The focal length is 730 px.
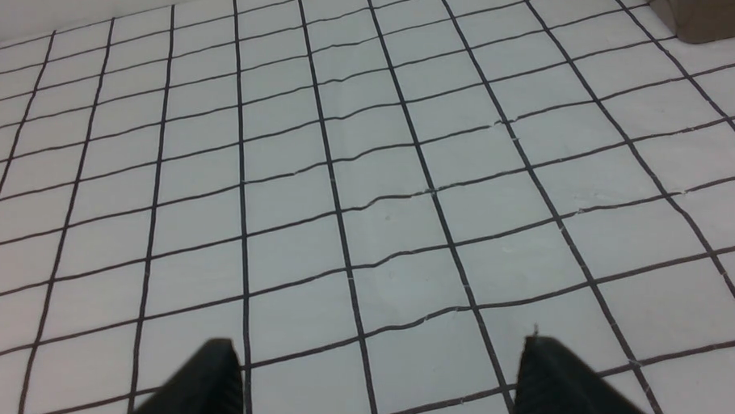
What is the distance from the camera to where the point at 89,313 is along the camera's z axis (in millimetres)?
332

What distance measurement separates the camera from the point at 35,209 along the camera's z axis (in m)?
0.398

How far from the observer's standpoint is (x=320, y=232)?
34.4 cm

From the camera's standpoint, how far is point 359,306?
0.306 metres

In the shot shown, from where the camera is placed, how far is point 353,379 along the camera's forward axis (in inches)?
11.03

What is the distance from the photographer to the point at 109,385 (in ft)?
0.981

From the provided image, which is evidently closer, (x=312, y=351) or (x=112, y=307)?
(x=312, y=351)

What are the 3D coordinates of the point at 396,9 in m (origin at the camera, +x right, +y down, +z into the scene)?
(0.020, -0.133, 0.490)

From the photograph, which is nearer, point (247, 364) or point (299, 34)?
point (247, 364)

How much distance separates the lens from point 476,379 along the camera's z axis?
0.887ft

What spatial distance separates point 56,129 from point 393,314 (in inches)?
10.72

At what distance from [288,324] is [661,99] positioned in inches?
8.61

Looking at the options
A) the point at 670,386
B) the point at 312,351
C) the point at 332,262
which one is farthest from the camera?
the point at 332,262

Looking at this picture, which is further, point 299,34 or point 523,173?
point 299,34

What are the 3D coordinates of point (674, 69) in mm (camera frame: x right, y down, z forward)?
(161, -72, 386)

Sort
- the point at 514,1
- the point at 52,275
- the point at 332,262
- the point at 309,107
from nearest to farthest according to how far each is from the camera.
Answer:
the point at 332,262
the point at 52,275
the point at 309,107
the point at 514,1

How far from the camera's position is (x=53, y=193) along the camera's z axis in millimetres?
405

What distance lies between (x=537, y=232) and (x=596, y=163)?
2.07 inches

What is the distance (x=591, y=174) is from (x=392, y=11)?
20.9cm

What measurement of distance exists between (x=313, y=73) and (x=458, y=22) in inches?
3.85

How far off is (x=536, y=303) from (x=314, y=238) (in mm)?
108

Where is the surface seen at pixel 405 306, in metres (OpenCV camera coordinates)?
(0.016, 0.041, 0.302)

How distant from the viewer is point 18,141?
1.483 ft
